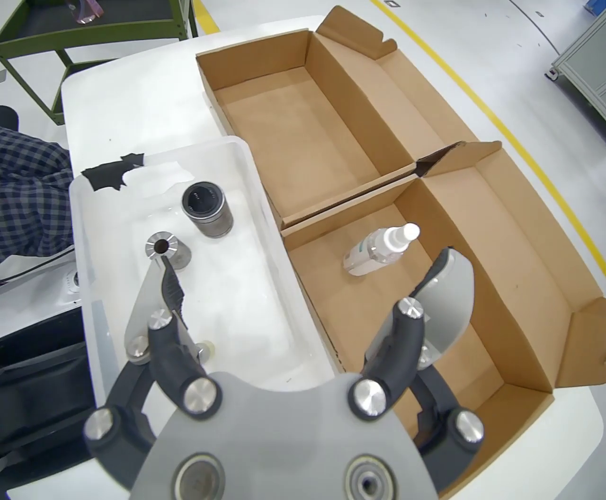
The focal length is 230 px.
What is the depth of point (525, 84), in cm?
154.7
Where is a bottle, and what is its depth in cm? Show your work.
Position in the image: (384, 245)
Edge pixels: (374, 231), (388, 264)
Size in the image = sqrt((388 - 374)**2 + (264 - 231)**2) = 36 px
True size ~ 3.8 cm
Distance = focal length * true size / size in the image = 230 * 3.8 / 36 = 24.3 cm
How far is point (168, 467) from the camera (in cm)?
4.4
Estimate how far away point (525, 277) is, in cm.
31.0
